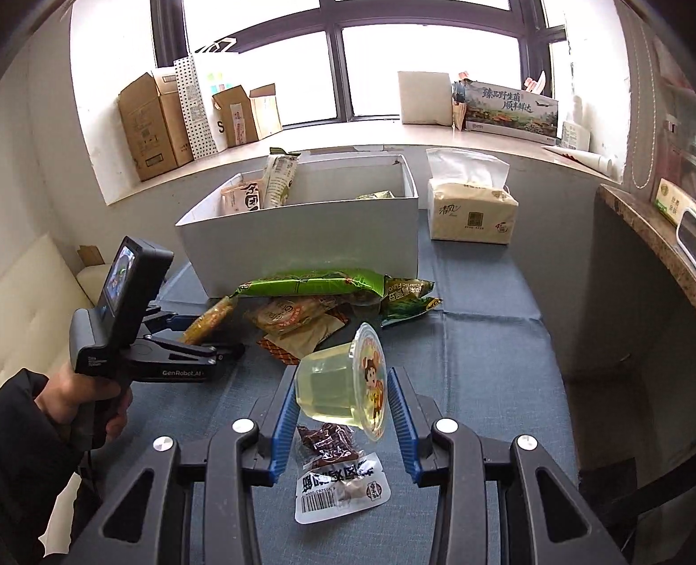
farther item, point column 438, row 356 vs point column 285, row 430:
point column 438, row 356
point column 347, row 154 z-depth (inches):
19
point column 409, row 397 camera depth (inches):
4
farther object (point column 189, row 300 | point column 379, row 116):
point column 379, row 116
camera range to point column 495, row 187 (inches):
14
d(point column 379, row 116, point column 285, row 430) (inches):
42
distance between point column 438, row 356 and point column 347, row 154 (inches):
16
